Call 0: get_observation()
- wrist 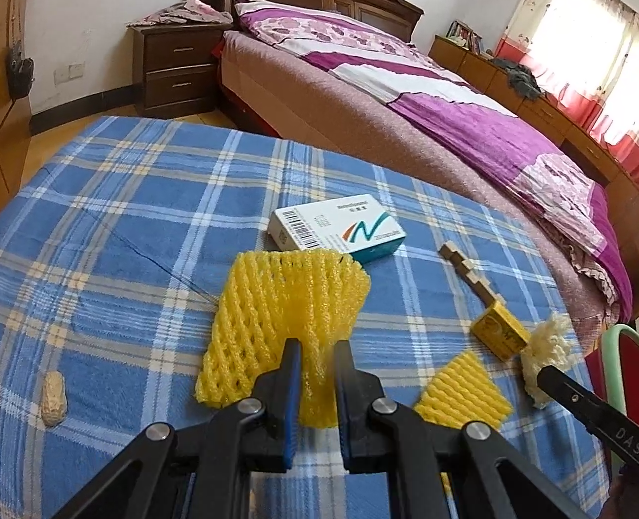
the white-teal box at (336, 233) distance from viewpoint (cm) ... 20
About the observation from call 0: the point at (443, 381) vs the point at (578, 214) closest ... point at (443, 381)
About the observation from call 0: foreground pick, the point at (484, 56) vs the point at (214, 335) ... point at (214, 335)
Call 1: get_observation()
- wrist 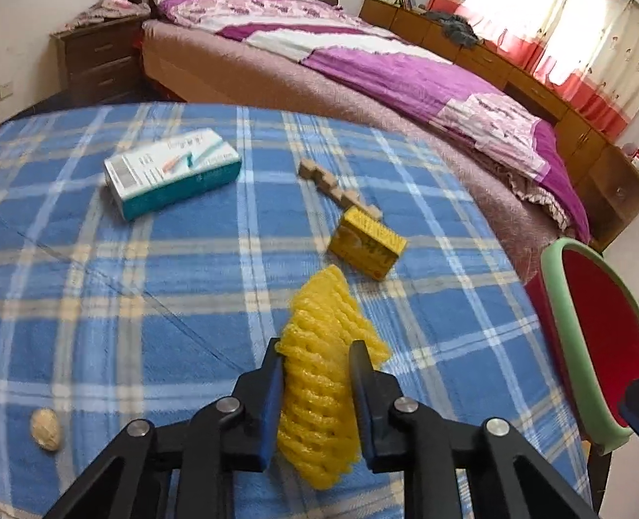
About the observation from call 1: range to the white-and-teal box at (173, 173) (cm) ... 17
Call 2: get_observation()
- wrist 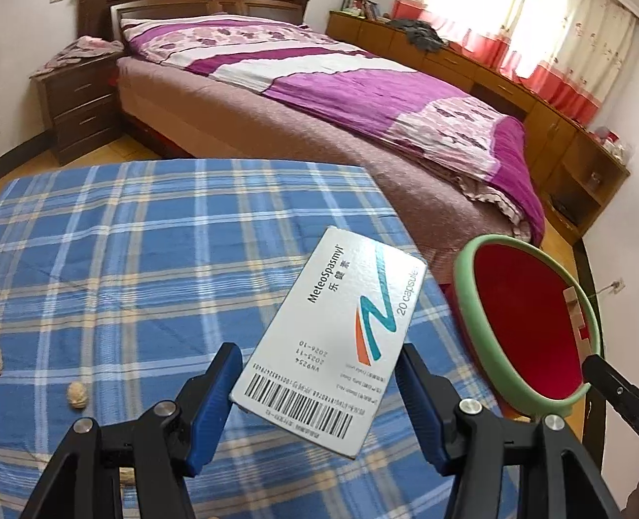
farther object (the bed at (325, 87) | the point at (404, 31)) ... point at (404, 31)
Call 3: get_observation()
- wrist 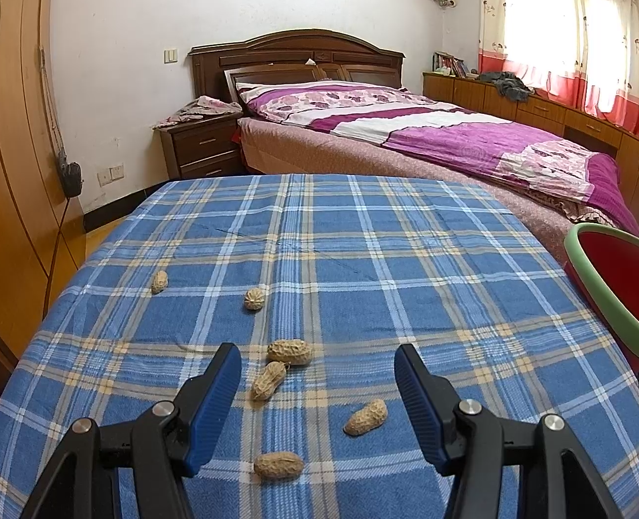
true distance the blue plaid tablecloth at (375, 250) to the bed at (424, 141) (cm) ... 80
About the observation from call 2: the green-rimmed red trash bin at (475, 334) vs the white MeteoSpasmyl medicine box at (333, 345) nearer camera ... white MeteoSpasmyl medicine box
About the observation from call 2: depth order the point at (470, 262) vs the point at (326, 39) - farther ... point at (326, 39)
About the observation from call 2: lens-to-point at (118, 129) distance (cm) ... 130
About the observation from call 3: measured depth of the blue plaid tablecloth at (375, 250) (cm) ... 30
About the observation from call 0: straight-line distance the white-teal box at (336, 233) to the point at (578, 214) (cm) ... 77
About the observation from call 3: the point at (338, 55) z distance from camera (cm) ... 213
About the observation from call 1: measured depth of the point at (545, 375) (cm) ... 17
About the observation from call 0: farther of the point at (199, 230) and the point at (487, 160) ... point at (487, 160)
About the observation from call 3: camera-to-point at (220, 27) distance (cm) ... 151
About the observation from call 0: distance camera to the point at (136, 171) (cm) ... 21
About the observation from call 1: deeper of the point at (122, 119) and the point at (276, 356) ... point at (122, 119)
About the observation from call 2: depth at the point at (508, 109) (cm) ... 217
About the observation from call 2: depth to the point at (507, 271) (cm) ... 39
